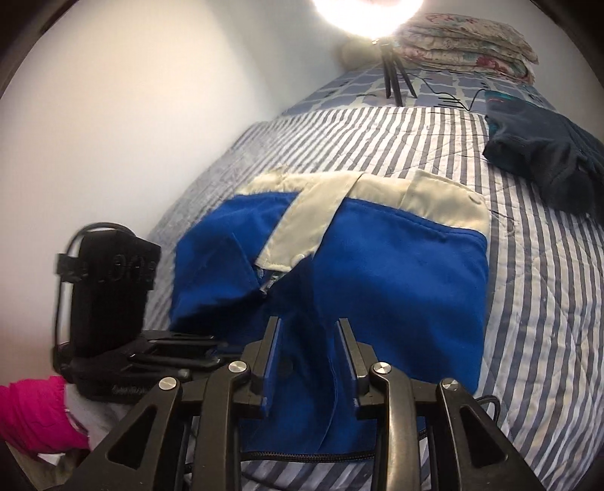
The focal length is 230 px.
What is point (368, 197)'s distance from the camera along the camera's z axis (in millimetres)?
213

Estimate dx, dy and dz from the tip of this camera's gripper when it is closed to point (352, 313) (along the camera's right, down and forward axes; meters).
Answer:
(0.034, 0.001, 0.031)

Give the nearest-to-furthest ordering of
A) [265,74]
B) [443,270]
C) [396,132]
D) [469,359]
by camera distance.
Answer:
[469,359] < [443,270] < [396,132] < [265,74]

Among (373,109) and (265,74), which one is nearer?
(373,109)

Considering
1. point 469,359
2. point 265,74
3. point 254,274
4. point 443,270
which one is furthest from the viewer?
point 265,74

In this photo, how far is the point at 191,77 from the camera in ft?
1.52

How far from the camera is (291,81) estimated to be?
761 mm

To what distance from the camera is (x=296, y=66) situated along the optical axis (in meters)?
0.74

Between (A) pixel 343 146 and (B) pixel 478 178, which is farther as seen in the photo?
(A) pixel 343 146

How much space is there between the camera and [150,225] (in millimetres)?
541

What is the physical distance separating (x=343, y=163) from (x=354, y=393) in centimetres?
36.8

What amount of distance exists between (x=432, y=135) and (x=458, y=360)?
0.39m

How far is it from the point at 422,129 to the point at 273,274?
15.56 inches

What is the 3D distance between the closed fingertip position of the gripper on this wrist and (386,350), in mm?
61

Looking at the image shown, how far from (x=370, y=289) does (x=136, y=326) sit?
0.517 feet

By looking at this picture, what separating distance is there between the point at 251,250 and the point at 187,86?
61.7 cm

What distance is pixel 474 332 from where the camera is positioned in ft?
0.39

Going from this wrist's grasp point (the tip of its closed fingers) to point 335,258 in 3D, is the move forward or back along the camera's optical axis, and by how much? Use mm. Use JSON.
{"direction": "forward", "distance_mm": 57}

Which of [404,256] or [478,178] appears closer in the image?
[404,256]

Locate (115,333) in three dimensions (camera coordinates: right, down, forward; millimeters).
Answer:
(-110, 43, 98)

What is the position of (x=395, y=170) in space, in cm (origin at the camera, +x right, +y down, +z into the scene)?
(13.5, -13.4, 30.8)

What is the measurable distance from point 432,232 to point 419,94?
25.08 inches

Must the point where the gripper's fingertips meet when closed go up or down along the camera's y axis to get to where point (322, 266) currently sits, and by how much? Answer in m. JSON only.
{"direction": "up", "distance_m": 0.032}

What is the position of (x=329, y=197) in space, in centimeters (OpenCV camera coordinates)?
(2.6, -6.3, 22.5)

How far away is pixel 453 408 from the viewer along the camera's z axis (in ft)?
0.16

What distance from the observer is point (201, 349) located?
0.14 m

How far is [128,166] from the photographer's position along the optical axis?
1.425 ft
